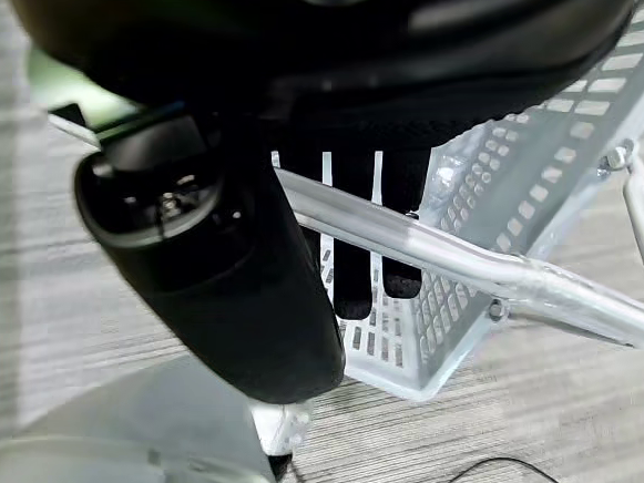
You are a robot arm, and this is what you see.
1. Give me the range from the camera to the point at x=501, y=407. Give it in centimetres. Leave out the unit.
58.0
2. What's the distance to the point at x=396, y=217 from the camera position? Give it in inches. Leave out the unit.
4.2
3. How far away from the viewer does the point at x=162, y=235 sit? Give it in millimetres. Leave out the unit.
54
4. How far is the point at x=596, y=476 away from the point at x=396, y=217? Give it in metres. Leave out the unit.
0.755
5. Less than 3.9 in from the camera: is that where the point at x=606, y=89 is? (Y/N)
N
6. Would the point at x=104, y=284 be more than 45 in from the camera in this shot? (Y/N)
N
